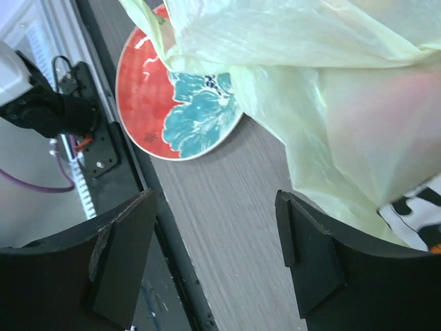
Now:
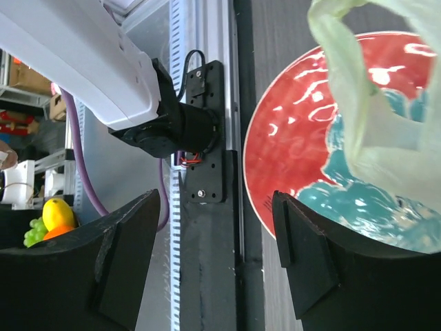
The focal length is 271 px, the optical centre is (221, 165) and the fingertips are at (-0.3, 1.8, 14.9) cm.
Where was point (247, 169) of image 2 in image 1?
[125, 122]
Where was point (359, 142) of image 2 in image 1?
[162, 45]
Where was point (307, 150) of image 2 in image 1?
[160, 91]
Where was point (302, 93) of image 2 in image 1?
[145, 55]
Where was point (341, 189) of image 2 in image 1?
[188, 104]
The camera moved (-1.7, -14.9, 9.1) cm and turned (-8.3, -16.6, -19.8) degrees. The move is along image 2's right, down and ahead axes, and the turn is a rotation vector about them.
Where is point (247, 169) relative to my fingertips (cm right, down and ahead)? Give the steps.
Match in image 1: (125, 122)
Lens distortion: small
Corrected for the turn = (125, 122) rotated by (8.3, 16.6, 19.8) degrees = (230, 67)
Disparity in y = 67 − 169 = -102 px
Pixels from centre = 67 − 165 = -98 px
Depth = (focal length × move down − pixels from centre × move ahead) / disparity = (271 × (-14.9) − (-98) × 9.1) / (-102) = (-4037.9 − (-891.8)) / (-102) = -3146.1 / (-102) = 30.8 cm
Right of the camera ≈ 2.9 cm
Down from the camera ≈ 0.6 cm
From the fingertips = (right, down, depth) − fingertips = (2.9, 0.6, 30.8) − (-0.3, 1.8, 14.9) = (3.2, -1.2, 15.9) cm
Between the fingers? no
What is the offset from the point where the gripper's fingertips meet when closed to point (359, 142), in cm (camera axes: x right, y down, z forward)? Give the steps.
Match in image 1: (162, 45)
Lens distortion: small
Corrected for the turn = (162, 45) rotated by (8.3, 16.6, 19.8) degrees = (293, -6)
Disparity in y = -6 − 142 = -148 px
Pixels from centre = -6 − 165 = -171 px
Depth = (focal length × move down − pixels from centre × move ahead) / disparity = (271 × (-14.9) − (-171) × 9.1) / (-148) = (-4037.9 − (-1556.1)) / (-148) = -2481.8 / (-148) = 16.8 cm
Right of the camera = (x − centre x) × depth / focal length = (359 − 221) × 16.8 / 271 = 8.6 cm
Down from the camera = (y − centre y) × depth / focal length = (142 − 165) × 16.8 / 271 = -1.4 cm
From the fingertips = (right, down, depth) − fingertips = (8.6, -1.4, 16.8) − (-0.3, 1.8, 14.9) = (8.9, -3.2, 1.9) cm
Between the fingers? no
